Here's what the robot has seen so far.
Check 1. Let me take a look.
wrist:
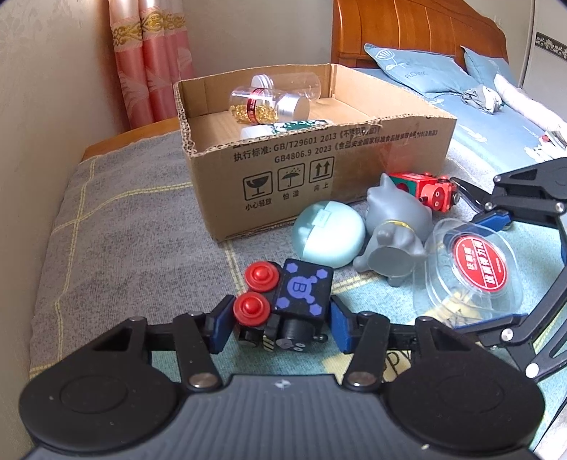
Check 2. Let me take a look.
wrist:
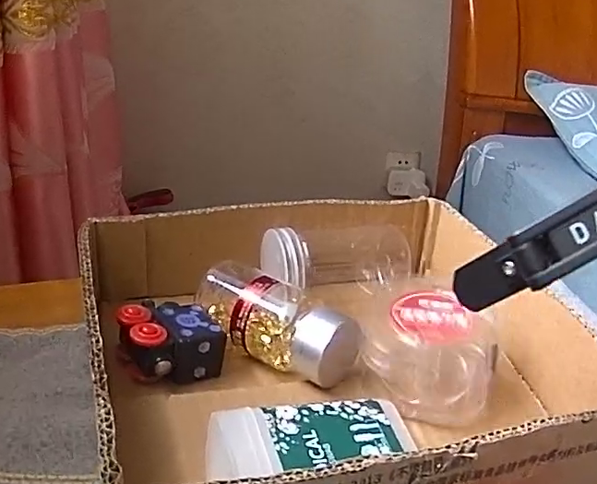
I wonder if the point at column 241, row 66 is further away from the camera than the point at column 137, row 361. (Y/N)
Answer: Y
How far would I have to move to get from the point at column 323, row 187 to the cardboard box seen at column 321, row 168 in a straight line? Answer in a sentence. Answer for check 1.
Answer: The distance separating the point at column 323, row 187 and the cardboard box seen at column 321, row 168 is roughly 0.018 m.
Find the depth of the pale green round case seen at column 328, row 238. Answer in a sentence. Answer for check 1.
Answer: Along the camera's viewing axis, the pale green round case seen at column 328, row 238 is 0.178 m out.
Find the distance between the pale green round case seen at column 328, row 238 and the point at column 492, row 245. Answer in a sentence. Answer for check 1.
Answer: The distance of the pale green round case seen at column 328, row 238 from the point at column 492, row 245 is about 0.121 m.
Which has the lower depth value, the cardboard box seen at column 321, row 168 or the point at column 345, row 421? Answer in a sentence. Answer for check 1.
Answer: Of the two, the cardboard box seen at column 321, row 168 and the point at column 345, row 421, the one nearest the camera is the point at column 345, row 421.
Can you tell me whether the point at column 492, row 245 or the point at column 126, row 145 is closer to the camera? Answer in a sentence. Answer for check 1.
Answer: Depth-wise, of the point at column 492, row 245 and the point at column 126, row 145, the nearer is the point at column 492, row 245.
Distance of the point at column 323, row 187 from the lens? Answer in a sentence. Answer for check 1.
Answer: Measured from the camera, the point at column 323, row 187 is 0.203 m away.
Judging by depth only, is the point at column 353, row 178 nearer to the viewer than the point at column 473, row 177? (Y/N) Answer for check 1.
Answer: Y
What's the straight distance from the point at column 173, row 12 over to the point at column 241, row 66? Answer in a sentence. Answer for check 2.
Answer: The direct distance between the point at column 173, row 12 and the point at column 241, row 66 works out to 0.177 m.
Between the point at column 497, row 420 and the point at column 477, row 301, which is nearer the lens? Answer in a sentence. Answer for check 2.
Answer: Weighing the point at column 477, row 301 against the point at column 497, row 420 for camera distance, the nearer is the point at column 477, row 301.
